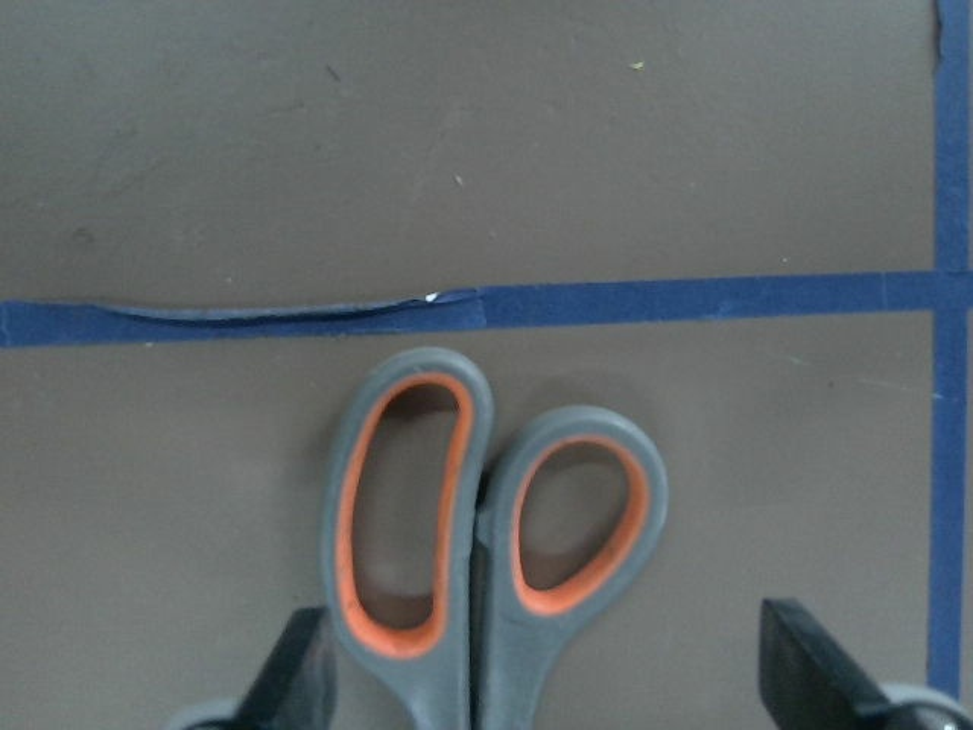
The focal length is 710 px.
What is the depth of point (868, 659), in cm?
18.2
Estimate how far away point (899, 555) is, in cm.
18.1
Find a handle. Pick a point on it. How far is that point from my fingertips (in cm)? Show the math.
Where the fingertips would meet: at (542, 621), depth ≈ 16.0 cm
Handle: at (528, 622), depth ≈ 16.4 cm
Forward = object depth - fingertip depth = 16.4 - 16.0 = 0.4 cm
Right of the fingertips ≈ -0.3 cm
Down from the fingertips ≈ 0.2 cm
Total distance = √(forward² + right² + down²) = √(0.4² + (-0.3)² + 0.2²) = 0.5 cm
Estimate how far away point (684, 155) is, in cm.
16.7
